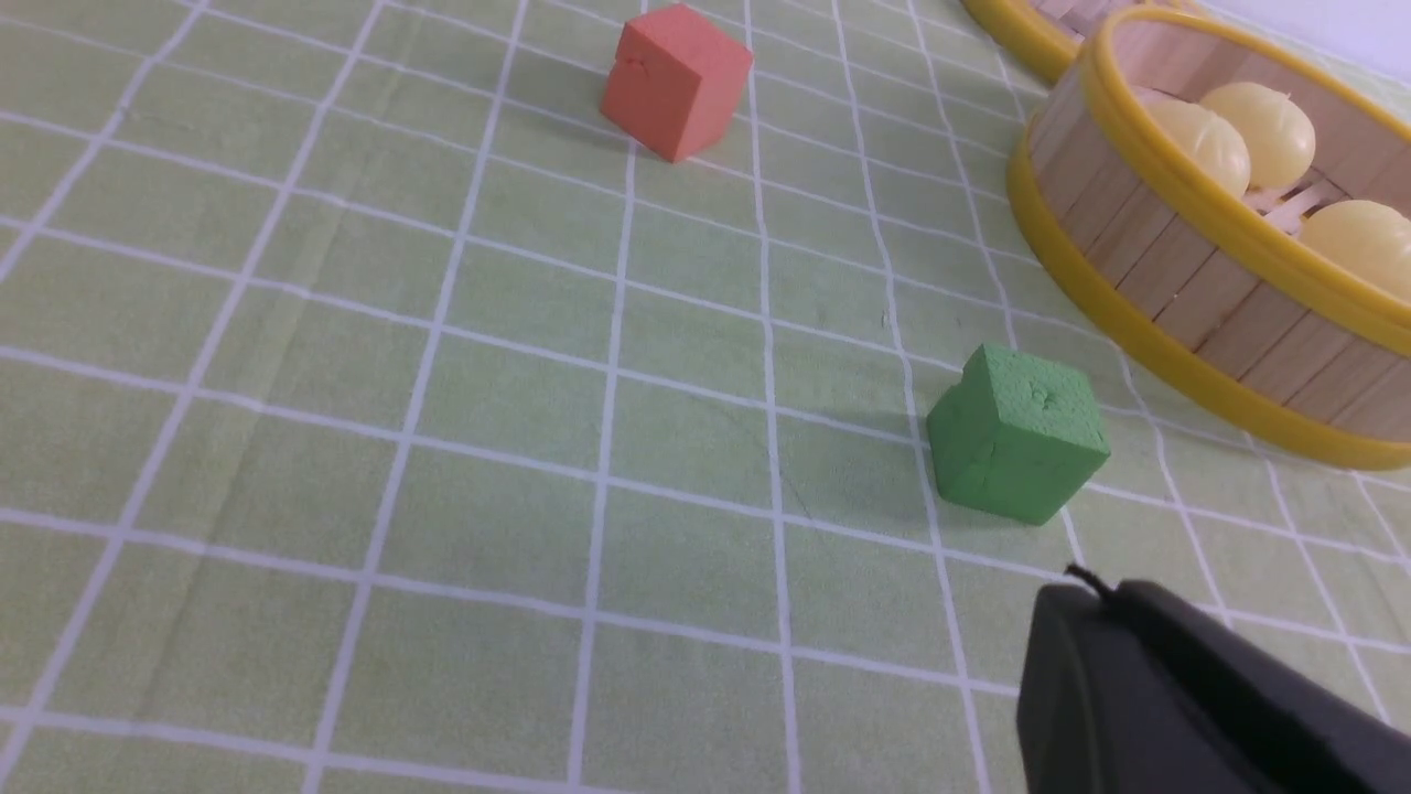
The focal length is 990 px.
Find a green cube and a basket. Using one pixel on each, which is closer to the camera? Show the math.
Green cube: at (1021, 450), depth ≈ 26.7 cm
Basket: at (1271, 334), depth ≈ 34.4 cm
Depths: 26.7 < 34.4
Closer: green cube
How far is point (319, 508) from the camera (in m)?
0.209
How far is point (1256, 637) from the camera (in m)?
0.289
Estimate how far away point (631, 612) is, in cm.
21.9
